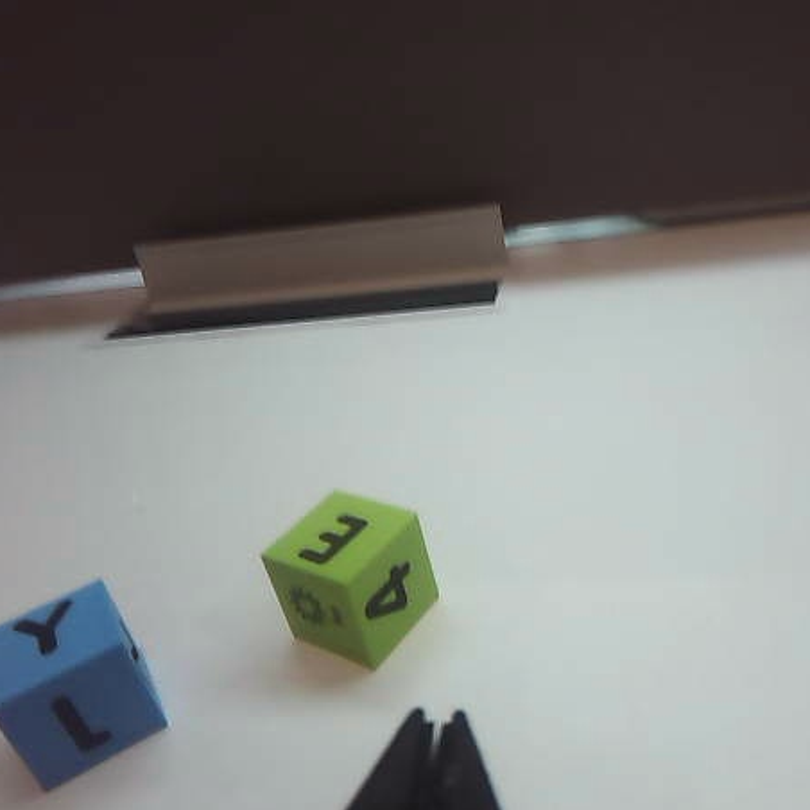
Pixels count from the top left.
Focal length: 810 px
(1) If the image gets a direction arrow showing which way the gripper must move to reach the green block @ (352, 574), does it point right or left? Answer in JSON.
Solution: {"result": "left"}
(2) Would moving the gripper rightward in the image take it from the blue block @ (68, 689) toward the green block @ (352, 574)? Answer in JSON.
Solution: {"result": "yes"}
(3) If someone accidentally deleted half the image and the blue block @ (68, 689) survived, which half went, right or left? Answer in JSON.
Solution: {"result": "right"}
